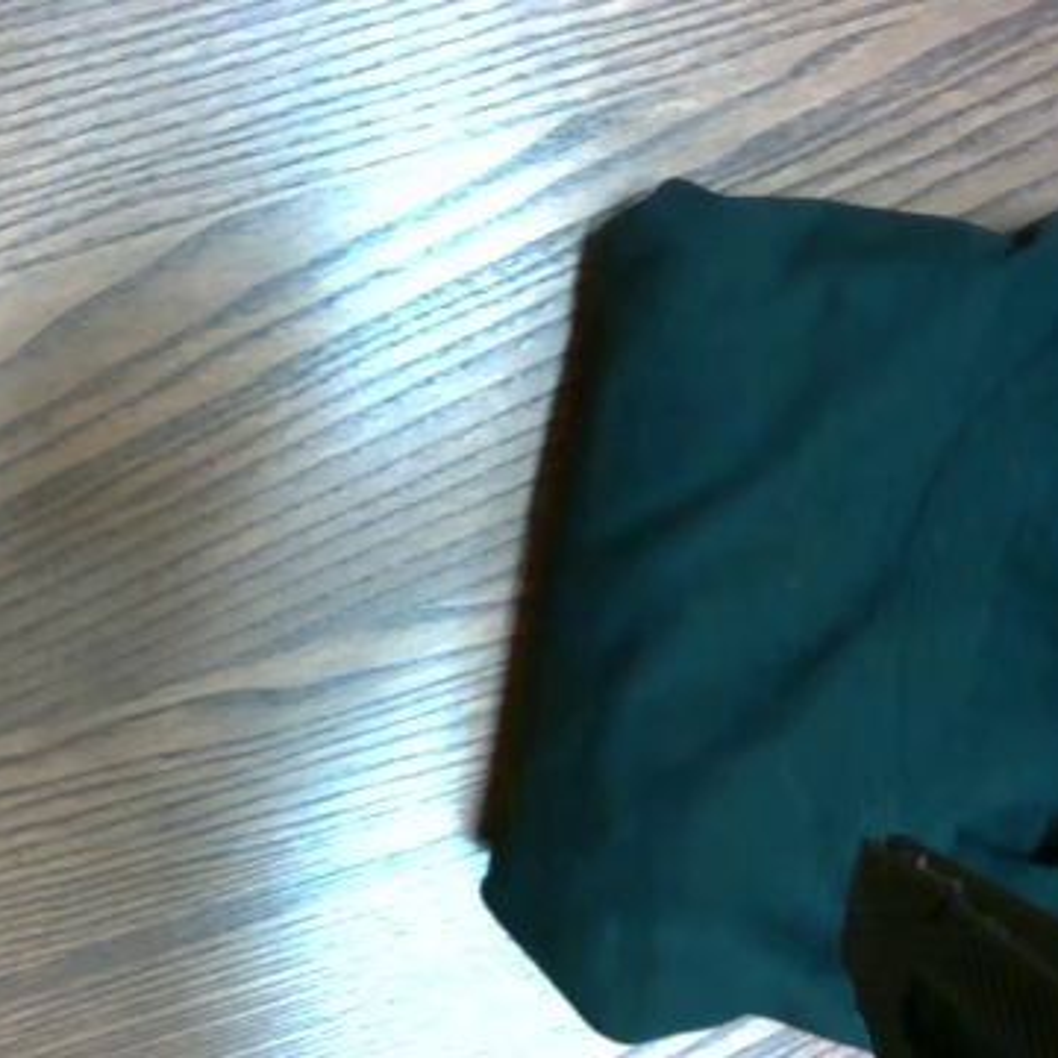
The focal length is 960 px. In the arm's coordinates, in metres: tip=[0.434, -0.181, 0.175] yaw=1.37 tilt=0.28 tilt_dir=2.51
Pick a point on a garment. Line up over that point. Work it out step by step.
Garment: pixel (918, 412)
Spot straight below the gripper: (316, 524)
Gap right in the image ≈ 0.172 m
Gap up in the image ≈ 0.034 m
Image right, in the arm's axes = (cos(yaw), sin(yaw)) = (cos(1.37), sin(1.37)) = (0.199, 0.980)
Image up, in the arm's axes = (-sin(yaw), cos(yaw)) = (-0.980, 0.199)
Move = gap right × image right + gap up × image up = 0.172 × (0.199, 0.980) + 0.034 × (-0.980, 0.199) = (0.001, 0.175) m
Target = tip + move = (0.434, -0.181) + (0.001, 0.175) = (0.435, -0.006) m
Distance to move = √(0.001² + 0.175²) = 0.175 m
Lined up to begin with (within 0.02 m)? 0.175 ≥ 0.02, so no
